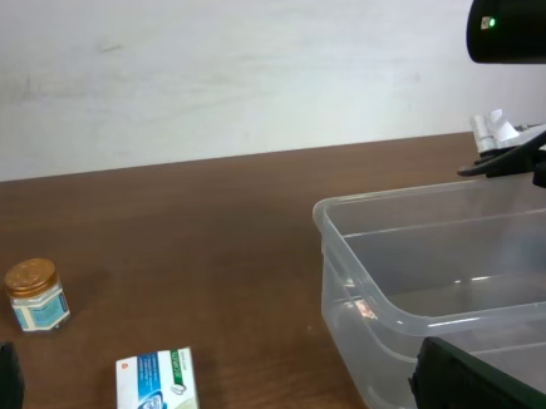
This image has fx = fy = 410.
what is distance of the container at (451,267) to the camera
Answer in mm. About 349 mm.
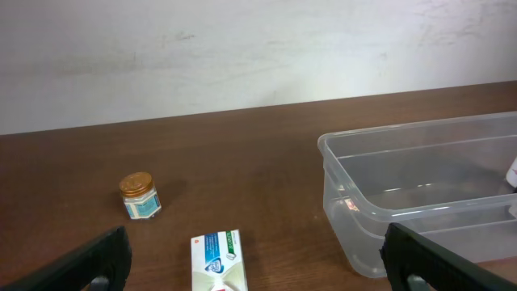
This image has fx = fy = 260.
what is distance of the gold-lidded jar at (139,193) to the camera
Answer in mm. About 310 mm.
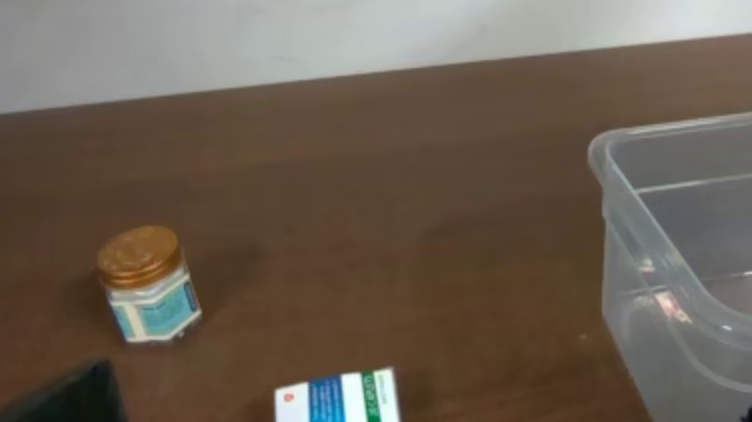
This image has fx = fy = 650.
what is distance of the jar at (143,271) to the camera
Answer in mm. About 317 mm.
